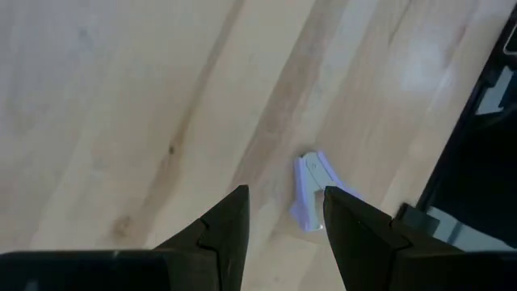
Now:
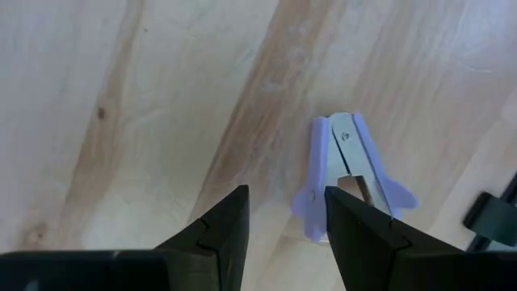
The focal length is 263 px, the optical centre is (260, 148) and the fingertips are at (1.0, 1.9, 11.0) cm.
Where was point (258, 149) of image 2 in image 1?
[260, 172]
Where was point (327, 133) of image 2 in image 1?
[302, 164]
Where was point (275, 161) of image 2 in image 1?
[269, 180]
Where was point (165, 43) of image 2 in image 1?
[211, 111]
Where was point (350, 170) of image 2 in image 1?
[320, 186]
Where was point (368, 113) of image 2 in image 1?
[327, 151]
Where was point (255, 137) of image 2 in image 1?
[258, 165]
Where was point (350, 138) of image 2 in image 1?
[317, 166]
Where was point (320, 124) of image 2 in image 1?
[297, 158]
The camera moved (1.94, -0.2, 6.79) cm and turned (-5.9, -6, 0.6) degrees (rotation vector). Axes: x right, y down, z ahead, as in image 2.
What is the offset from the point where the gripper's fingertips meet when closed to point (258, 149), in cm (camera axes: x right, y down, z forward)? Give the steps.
Match in image 1: (260, 172)
Lens distortion: small
Corrected for the turn = (260, 172) rotated by (5.9, 6, -0.6) degrees = (288, 145)
Shift in x = 288 − 258 = 30 px
Pixels from centre = 288 − 260 = 28 px
Depth = (focal length × move right − pixels from centre × move ahead) / shift = (263 × 1.94 − 28 × 6.79) / 30 = (510.22 − 190.12) / 30 = 320.1 / 30 = 10.7 cm
Right of the camera = (x − centre x) × depth / focal length = (258 − 260) × 10.7 / 263 = -0.1 cm
Down from the camera = (y − centre y) × depth / focal length = (149 − 148) × 10.7 / 263 = 0.0 cm
From the fingertips = (right, down, depth) − fingertips = (-0.1, 0.0, 10.7) − (1.0, 1.9, 11.0) = (-1.1, -1.9, -0.3) cm
Would closing now pinch that exact spot? no
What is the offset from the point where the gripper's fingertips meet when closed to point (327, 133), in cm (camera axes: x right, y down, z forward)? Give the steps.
Match in image 1: (302, 164)
Lens distortion: small
Corrected for the turn = (302, 164) rotated by (5.9, 6, -0.6) degrees = (331, 136)
Shift in x = 331 − 327 = 4 px, too small to triangulate
Depth ≈ 10.8 cm
Right of the camera = (x − centre x) × depth / focal length = (327 − 260) × 10.8 / 263 = 2.8 cm
Down from the camera = (y − centre y) × depth / focal length = (133 − 148) × 10.8 / 263 = -0.6 cm
From the fingertips = (right, down, depth) − fingertips = (2.8, -0.6, 10.8) − (1.0, 1.9, 11.0) = (1.8, -2.5, -0.2) cm
Would closing now pinch that exact spot? no
